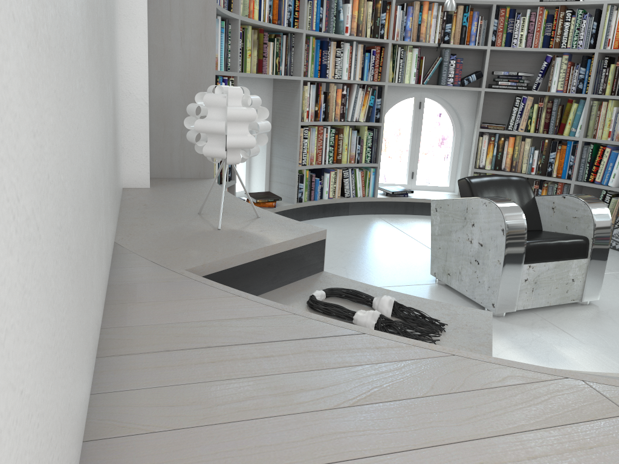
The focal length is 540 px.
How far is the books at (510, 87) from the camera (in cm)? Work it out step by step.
Edge pixels: (488, 86), (531, 88)
Physical span ≈ 42.2 cm
Apparent span = √((531 - 488)² + (88 - 86)²) = 43 px
Distance from the camera = focal length · physical span / apparent span = 540 · 42.2 / 43 = 530.0 cm
